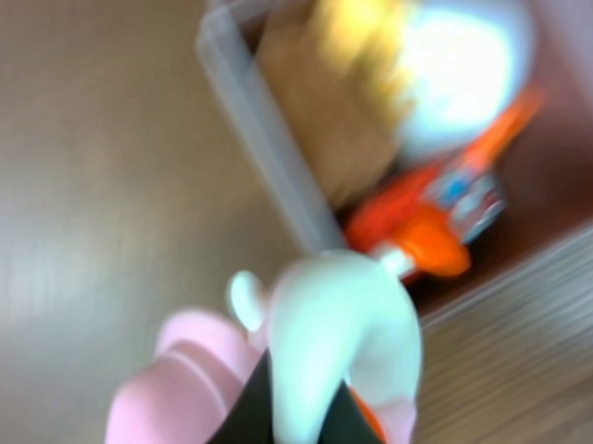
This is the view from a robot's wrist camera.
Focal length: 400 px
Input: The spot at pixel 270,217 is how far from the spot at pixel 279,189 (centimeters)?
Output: approximately 2.0 centimeters
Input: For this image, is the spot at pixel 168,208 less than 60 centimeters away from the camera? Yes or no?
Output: yes
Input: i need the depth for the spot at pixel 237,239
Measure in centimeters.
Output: approximately 27.7 centimeters
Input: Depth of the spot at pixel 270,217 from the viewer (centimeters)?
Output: approximately 27.8 centimeters
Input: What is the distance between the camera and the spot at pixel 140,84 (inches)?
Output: approximately 10.6 inches
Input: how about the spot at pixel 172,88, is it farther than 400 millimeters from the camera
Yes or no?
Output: no
